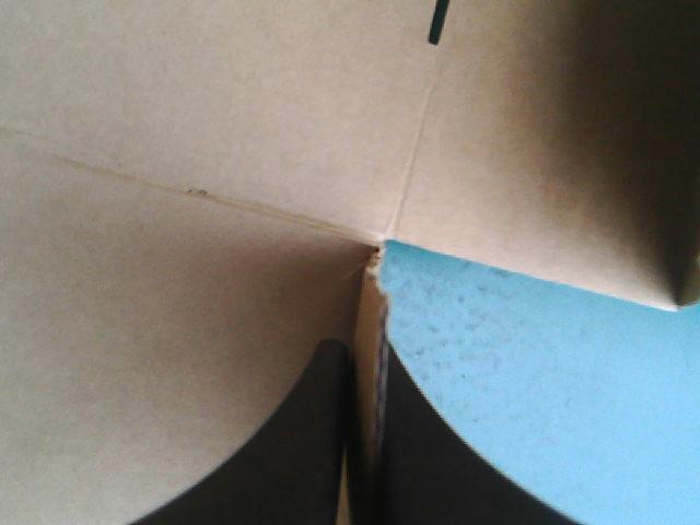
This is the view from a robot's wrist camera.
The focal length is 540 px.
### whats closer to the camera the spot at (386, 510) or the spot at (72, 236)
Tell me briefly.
Should be the spot at (386, 510).

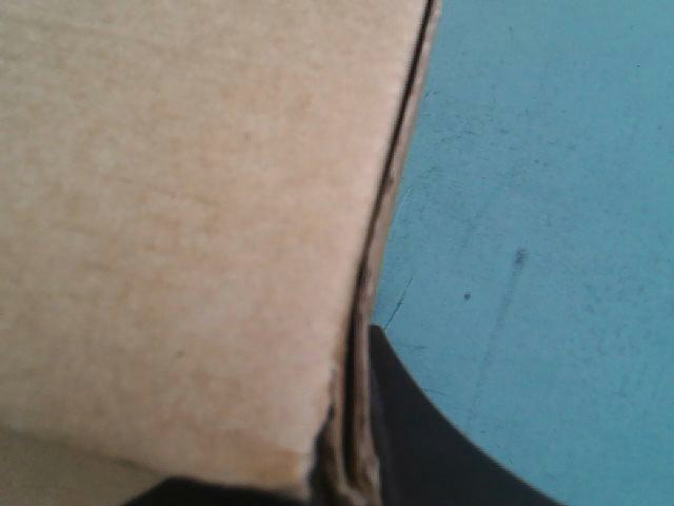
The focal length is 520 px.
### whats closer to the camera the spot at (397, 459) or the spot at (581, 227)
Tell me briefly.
Should be the spot at (397, 459).

